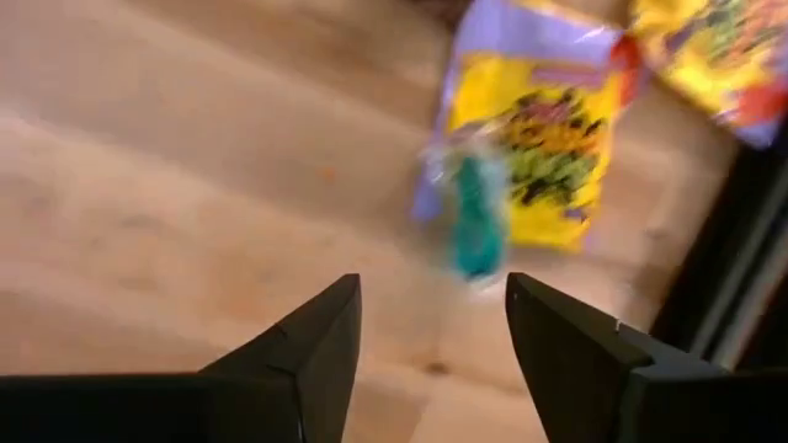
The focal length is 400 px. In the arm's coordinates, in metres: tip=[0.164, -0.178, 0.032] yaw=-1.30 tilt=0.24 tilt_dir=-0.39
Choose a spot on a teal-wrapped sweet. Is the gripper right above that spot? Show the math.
Teal-wrapped sweet: pixel (474, 234)
Where the gripper would land: (412, 250)
Error right in the image ≈ 0.022 m
Error up in the image ≈ 0.007 m
Image right, in the arm's axes = (cos(yaw), sin(yaw)) = (cos(-1.30), sin(-1.30)) = (0.267, -0.964)
Image up, in the arm's axes = (-sin(yaw), cos(yaw)) = (0.964, 0.267)
Move = error right × image right + error up × image up = 0.022 × (0.267, -0.964) + 0.007 × (0.964, 0.267) = (0.013, -0.019) m
Target = tip + move = (0.164, -0.178) + (0.013, -0.019) = (0.177, -0.197) m
Distance to move = √(0.013² + (-0.019)²) = 0.023 m
Lined up (within 0.02 m)? 0.023 ≥ 0.02, so no
